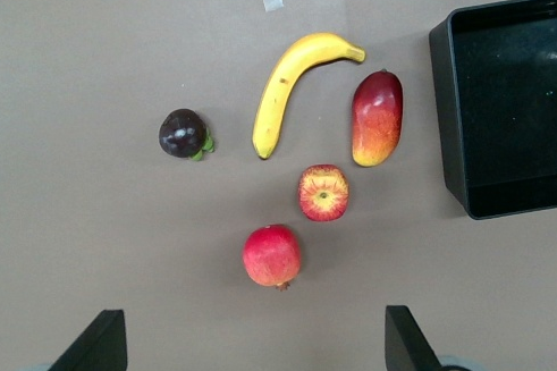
- Align with the red apple at pixel (323, 183): left or right?
- right
- In the wrist camera, up or down from the end effector centerline, how far is the banana at pixel (317, 49)?
- 15.4 cm up
- Fingertips to the pomegranate at pixel (271, 253), what's the distance?
- roughly 39.4 cm
